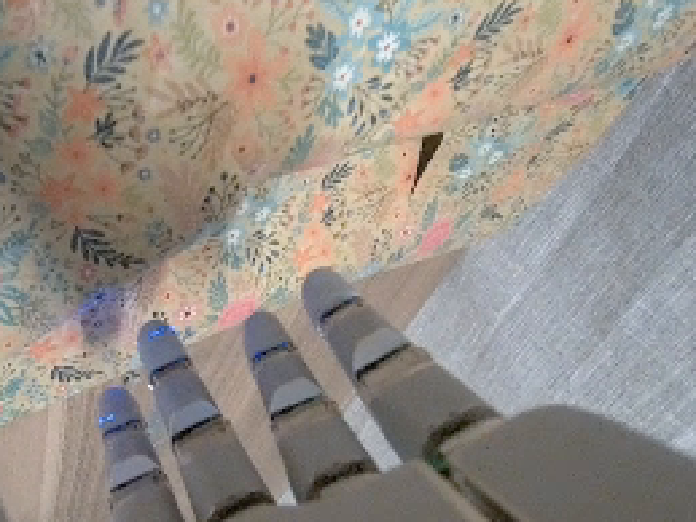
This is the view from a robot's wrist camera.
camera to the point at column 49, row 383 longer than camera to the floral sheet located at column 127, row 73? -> Yes
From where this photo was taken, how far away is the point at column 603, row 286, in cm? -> About 45.7 centimetres
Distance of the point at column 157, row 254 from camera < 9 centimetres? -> No
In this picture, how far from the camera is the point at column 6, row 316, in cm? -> About 15.6 centimetres
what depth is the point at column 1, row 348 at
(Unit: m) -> About 0.161 metres
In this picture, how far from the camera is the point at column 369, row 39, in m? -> About 0.185 metres
